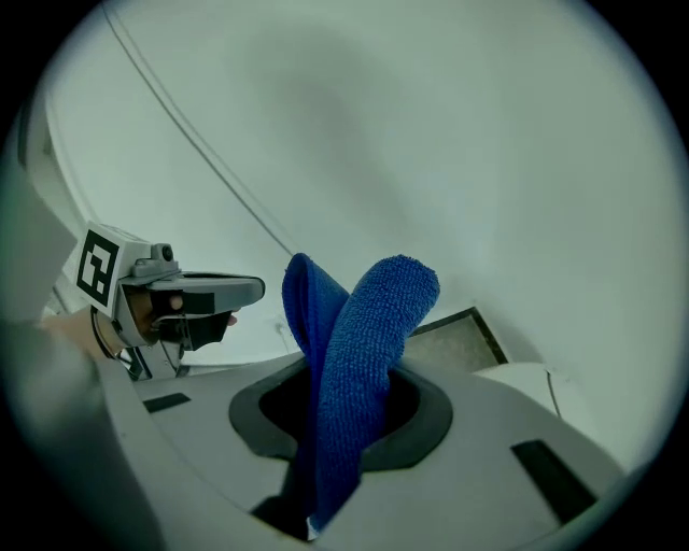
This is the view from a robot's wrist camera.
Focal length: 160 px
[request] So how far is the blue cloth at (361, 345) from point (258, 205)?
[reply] The Euclidean distance from the blue cloth at (361, 345) to point (258, 205) measures 43.7 cm.
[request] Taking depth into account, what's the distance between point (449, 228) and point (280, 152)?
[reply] The 3D distance between point (449, 228) and point (280, 152) comes to 52.5 cm.
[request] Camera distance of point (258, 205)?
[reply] The distance from the camera to point (258, 205) is 37.4 cm.
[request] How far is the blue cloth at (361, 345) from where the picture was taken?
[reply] By my estimate, the blue cloth at (361, 345) is 6.5 cm from the camera.
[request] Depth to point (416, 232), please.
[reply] Point (416, 232) appears at a camera distance of 47.2 cm.
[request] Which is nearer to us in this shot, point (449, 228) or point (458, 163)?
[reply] Between point (449, 228) and point (458, 163), the one closer to the camera is point (458, 163).
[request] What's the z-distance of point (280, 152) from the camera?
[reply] Looking through the camera, point (280, 152) is about 30.3 cm away.
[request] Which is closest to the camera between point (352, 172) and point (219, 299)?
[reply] Of point (219, 299) and point (352, 172), the one nearer the lens is point (219, 299).
